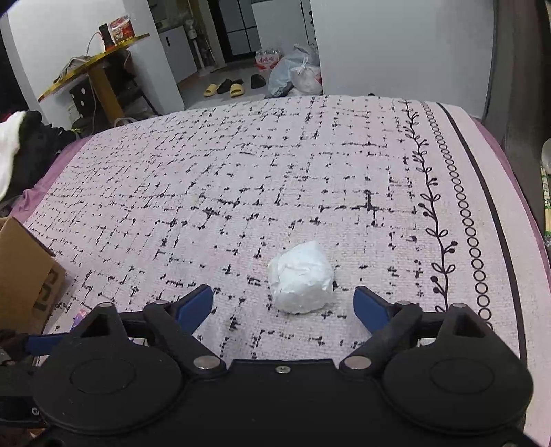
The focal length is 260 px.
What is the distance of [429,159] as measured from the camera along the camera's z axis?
0.24 meters

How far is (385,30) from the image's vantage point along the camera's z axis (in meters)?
0.88

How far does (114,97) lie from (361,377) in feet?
4.20

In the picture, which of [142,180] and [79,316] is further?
[142,180]

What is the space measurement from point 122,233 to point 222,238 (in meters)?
0.14

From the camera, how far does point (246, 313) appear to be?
17.7 centimetres

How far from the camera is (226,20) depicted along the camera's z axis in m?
2.33

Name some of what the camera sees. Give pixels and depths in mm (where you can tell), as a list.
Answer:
- crumpled white paper ball [299, 278]: 159 mm
- yellow table [93, 65]

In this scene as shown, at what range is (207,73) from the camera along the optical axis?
261.3cm

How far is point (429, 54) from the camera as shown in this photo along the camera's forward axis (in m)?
0.88

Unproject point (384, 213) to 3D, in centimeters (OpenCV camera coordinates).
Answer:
(8.8, -1.2, 21.2)

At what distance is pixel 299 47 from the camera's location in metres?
1.32

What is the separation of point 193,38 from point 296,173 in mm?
3155

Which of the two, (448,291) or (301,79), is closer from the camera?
(448,291)

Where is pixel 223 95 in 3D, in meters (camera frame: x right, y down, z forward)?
(-0.481, -1.056, 1.833)

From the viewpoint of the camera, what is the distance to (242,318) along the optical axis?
17.5 cm

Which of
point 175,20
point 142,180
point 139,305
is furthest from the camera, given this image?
point 175,20

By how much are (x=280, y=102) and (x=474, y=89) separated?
4.031ft
